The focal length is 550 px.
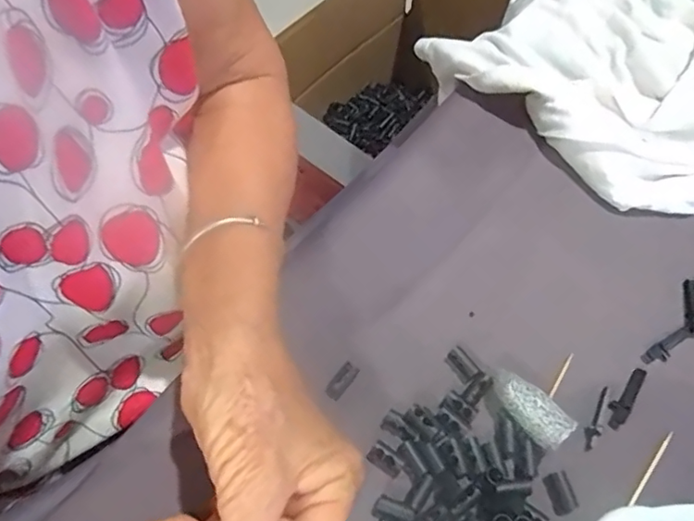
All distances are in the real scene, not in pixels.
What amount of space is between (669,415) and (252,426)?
0.226m

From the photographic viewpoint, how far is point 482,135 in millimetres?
388

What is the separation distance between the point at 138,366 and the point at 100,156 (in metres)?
0.149

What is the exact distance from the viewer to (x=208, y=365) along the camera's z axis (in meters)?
0.228

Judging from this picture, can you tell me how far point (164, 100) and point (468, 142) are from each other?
0.207 m

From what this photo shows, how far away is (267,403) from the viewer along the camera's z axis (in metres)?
0.216

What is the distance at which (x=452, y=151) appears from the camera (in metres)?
0.383

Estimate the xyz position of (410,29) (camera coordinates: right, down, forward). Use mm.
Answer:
(104, -374, 930)

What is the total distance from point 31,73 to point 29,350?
13.1 centimetres

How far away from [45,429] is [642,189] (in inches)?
14.92

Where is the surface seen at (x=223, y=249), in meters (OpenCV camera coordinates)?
(-0.060, -0.004, 0.270)

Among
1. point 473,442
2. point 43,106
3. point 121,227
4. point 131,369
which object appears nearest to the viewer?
point 43,106

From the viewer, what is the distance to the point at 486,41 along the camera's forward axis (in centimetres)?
42.0

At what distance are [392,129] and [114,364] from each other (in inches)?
25.09

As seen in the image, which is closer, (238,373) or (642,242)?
(238,373)

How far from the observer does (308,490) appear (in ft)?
0.732

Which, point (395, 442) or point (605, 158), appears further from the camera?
point (605, 158)

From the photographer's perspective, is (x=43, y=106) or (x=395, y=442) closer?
(x=43, y=106)

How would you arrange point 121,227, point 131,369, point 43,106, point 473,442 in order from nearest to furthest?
point 43,106 → point 121,227 → point 473,442 → point 131,369

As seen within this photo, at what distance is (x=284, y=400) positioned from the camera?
221mm

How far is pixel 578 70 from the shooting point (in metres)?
0.393

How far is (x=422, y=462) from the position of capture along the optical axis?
0.894 ft

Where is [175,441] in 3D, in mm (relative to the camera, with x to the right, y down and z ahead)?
(-87, 93, 278)
